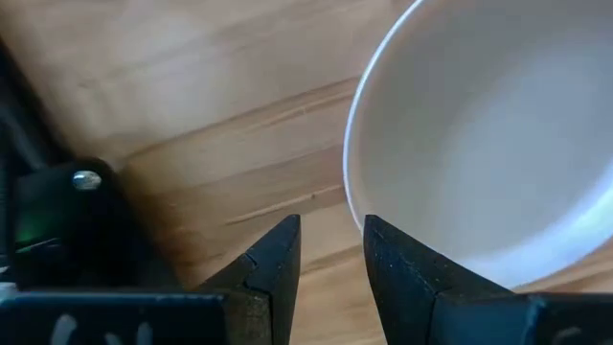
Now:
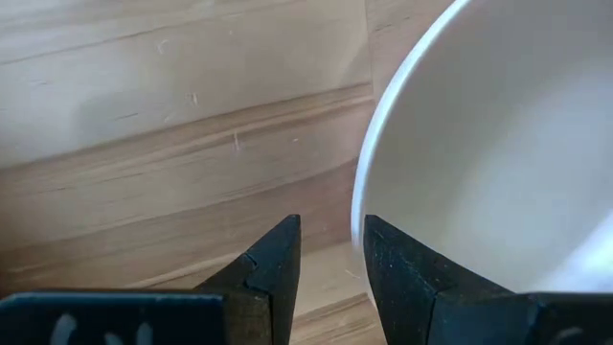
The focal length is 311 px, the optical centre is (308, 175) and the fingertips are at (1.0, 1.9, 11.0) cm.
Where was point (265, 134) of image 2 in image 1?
[323, 108]
